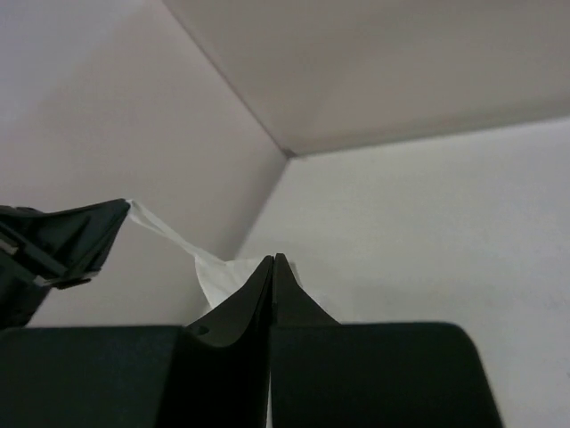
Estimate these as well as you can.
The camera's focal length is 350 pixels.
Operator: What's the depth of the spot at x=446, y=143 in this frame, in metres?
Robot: 0.735 metres.
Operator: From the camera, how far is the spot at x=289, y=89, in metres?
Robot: 0.896 metres.
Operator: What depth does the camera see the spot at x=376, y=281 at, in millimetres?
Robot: 635 millimetres.
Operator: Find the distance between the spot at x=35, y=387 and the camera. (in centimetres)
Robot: 3.1 centimetres.
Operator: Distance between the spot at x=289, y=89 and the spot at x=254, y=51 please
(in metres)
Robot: 0.125 metres.
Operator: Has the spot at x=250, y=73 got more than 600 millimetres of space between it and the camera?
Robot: Yes.
